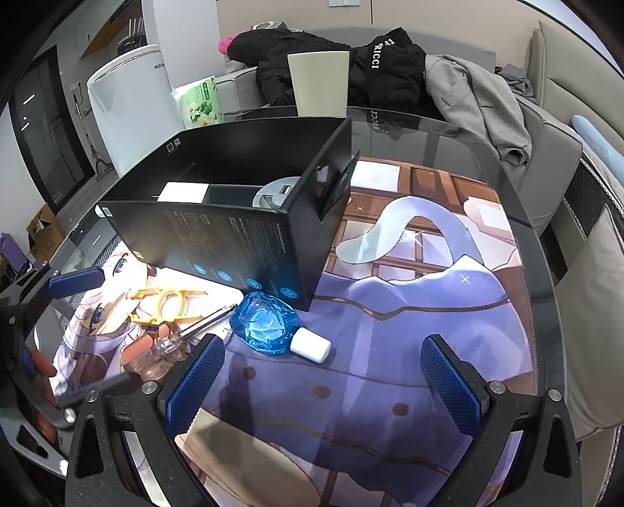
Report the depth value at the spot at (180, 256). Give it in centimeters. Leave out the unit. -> 13.5
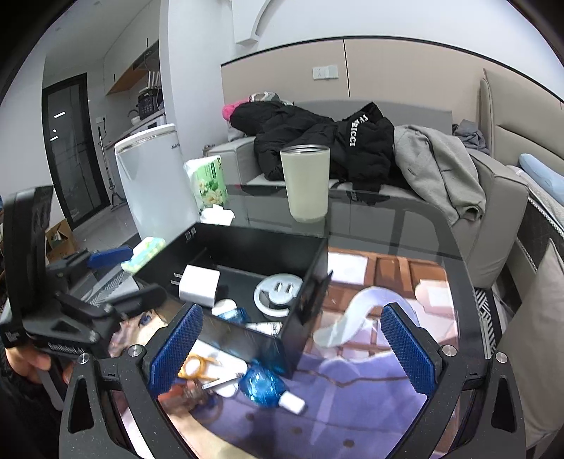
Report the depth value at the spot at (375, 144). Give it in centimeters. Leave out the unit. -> 65.0
